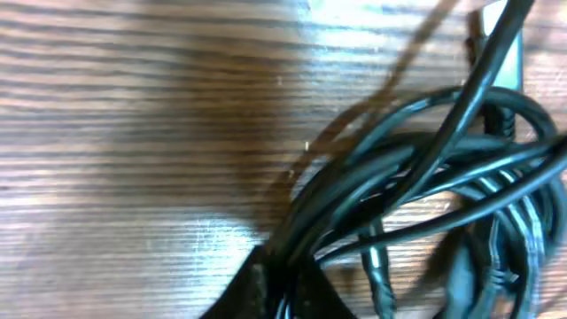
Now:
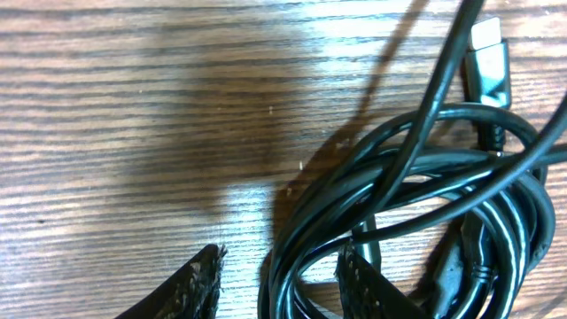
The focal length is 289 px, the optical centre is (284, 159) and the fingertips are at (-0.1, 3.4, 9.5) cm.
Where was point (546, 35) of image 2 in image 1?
out of view
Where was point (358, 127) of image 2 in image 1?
[372, 108]
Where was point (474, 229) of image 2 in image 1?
[485, 227]
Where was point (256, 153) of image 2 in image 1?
[258, 128]
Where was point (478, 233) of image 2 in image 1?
[489, 232]
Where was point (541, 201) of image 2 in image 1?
[558, 193]
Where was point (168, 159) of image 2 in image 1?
[159, 128]
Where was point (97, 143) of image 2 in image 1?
[77, 102]
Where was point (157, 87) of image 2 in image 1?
[151, 41]
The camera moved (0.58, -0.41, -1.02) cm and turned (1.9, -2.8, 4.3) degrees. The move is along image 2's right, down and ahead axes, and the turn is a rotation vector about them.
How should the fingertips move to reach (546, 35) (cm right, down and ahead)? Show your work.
In image 1: out of view, so can't triangulate
Estimated depth ≈ 9.6 cm
Right of the camera = (x - centre x) × depth / focal length = (546 - 284) × 9.6 / 289 = 8.7 cm
Down from the camera = (y - centre y) × depth / focal length = (35 - 159) × 9.6 / 289 = -4.1 cm
From the fingertips = (right, down, depth) - fingertips = (8.7, -4.1, 9.6) - (-0.1, 3.4, 9.5) = (8.8, -7.5, 0.1) cm
Is that point where the fingertips would close? no
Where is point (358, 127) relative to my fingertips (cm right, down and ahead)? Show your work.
In image 1: (372, 108)
Lens distortion: small
Without the rotation = (372, 108) rotated by (-1.9, 2.8, -4.3) degrees = (383, 110)
Shift in x = 383 - 358 = 25 px
Pixels from centre = 383 - 284 = 99 px
Depth = (focal length × move right - pixels from centre × move ahead) / shift = (289 × 0.58 - 99 × (-1.02)) / 25 = (167.62 - (-100.98)) / 25 = 268.6 / 25 = 10.7 cm
Right of the camera = (x - centre x) × depth / focal length = (358 - 284) × 10.7 / 289 = 2.7 cm
Down from the camera = (y - centre y) × depth / focal length = (127 - 159) × 10.7 / 289 = -1.2 cm
From the fingertips = (right, down, depth) - fingertips = (2.7, -1.2, 10.7) - (-0.1, 3.4, 9.5) = (2.8, -4.6, 1.2) cm
Is that point where the fingertips would close? no
